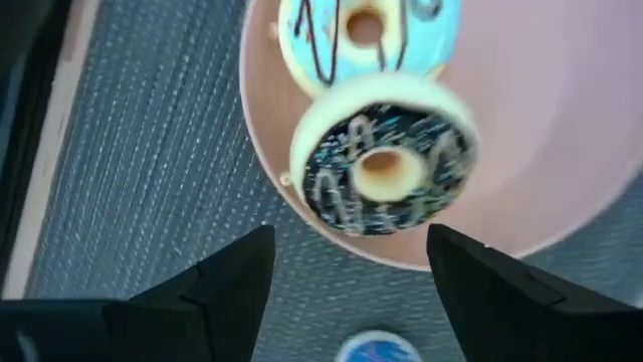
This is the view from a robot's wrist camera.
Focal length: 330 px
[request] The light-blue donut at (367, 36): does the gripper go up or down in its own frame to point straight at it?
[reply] up
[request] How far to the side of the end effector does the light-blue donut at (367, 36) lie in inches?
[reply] right by 0.4 in
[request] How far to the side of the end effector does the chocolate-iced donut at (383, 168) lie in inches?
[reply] right by 0.6 in
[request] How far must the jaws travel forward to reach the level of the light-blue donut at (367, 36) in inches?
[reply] ~2.5 in
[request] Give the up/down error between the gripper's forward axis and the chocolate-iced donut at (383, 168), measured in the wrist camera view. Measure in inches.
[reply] up by 0.5 in
